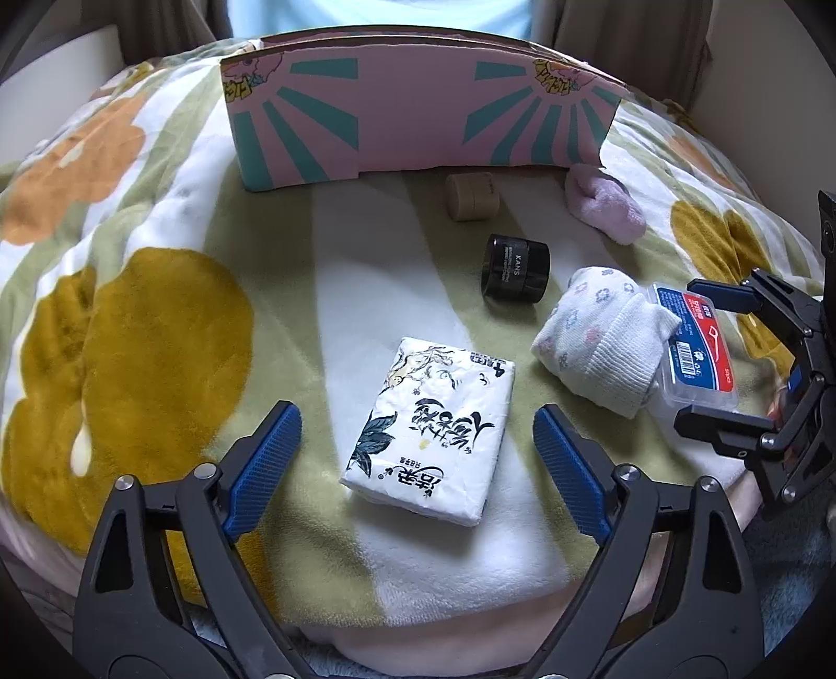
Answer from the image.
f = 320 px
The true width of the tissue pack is 1.8 inches.
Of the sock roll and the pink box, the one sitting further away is the pink box.
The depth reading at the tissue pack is 4.0 inches.
